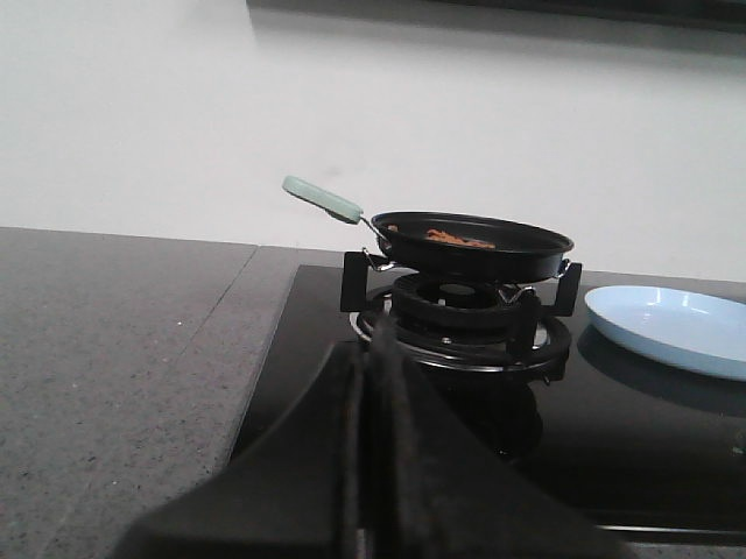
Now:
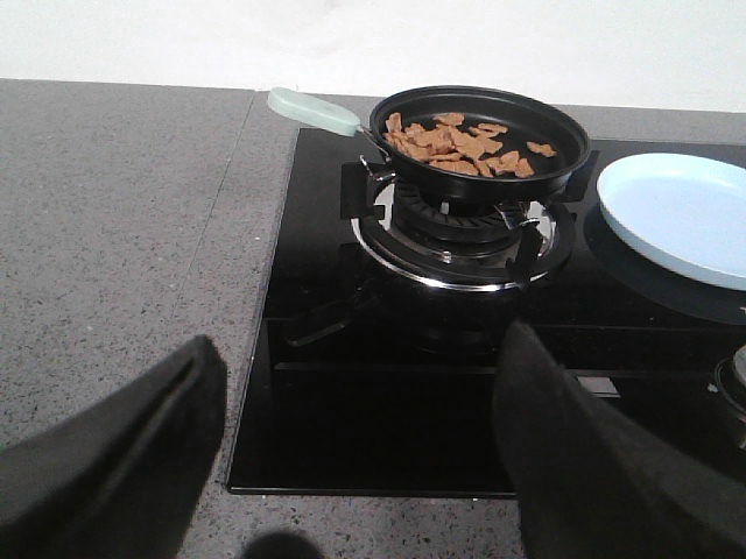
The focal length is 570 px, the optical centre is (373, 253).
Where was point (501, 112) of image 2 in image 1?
[486, 234]
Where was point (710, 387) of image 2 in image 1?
[734, 449]
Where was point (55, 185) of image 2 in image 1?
[57, 291]
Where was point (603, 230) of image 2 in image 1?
[596, 340]
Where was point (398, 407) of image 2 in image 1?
hidden
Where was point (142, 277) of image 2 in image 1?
[135, 353]
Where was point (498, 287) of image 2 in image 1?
[500, 368]
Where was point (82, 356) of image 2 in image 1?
[62, 405]
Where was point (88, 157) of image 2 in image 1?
[93, 276]
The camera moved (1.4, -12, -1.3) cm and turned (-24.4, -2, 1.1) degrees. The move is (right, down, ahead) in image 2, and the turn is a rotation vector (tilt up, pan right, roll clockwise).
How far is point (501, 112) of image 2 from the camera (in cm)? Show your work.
In image 1: (486, 234)
Lens distortion: small
With the camera's turn undone = (486, 234) rotated by (24.4, 2, -1.1) degrees = (519, -33)
Disparity in y = -33 - 112 = -145 px
Pixels from centre = -33 - 253 = -286 px
Depth = (focal length * move down - pixels from centre * move ahead) / disparity = (570 * (-12) - (-286) * (-1.3)) / (-145) = (-6840 - 371.8) / (-145) = -7211.8 / (-145) = 49.7 cm
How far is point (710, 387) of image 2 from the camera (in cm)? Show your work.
In image 1: (734, 449)
Lens distortion: small
With the camera's turn undone = (734, 449) rotated by (24.4, 2, -1.1) degrees = (745, 193)
Disparity in y = 193 - 387 = -194 px
Pixels from centre = 193 - 253 = -60 px
Depth = (focal length * move down - pixels from centre * move ahead) / disparity = (570 * (-12) - (-60) * (-1.3)) / (-194) = (-6840 - 78) / (-194) = -6918 / (-194) = 35.7 cm
